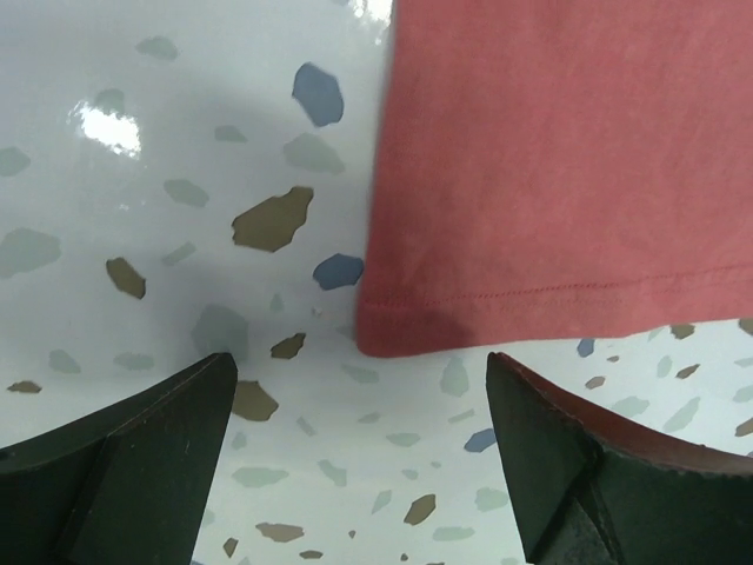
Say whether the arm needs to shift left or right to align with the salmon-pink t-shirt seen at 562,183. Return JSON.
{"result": "right"}

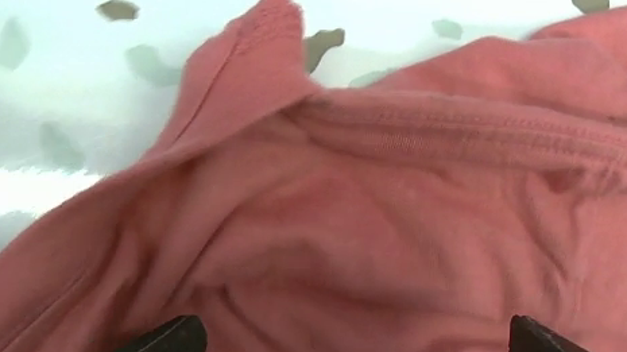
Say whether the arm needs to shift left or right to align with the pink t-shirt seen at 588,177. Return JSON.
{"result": "right"}

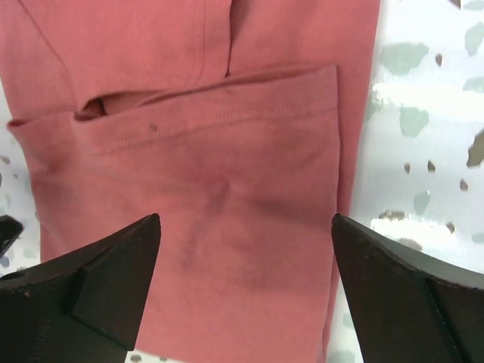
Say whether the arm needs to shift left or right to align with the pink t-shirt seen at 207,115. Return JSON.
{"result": "left"}

